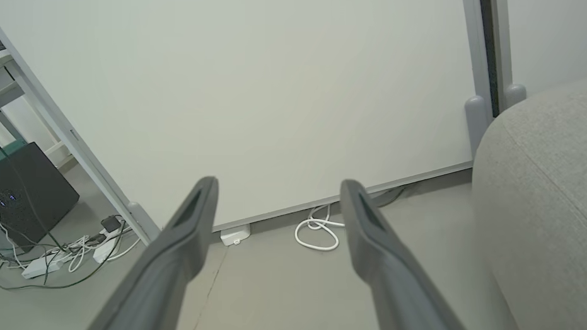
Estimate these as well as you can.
### Camera distance of the spot at pixel [534, 124] (inches)? Leave out the unit.
14.2

### What's the distance from my viewpoint to the spot at pixel [198, 12] (inches)? Leave out the unit.
24.8

### What's the depth of the spot at pixel [334, 320] in this frame (inches)? Leave out the unit.
24.7

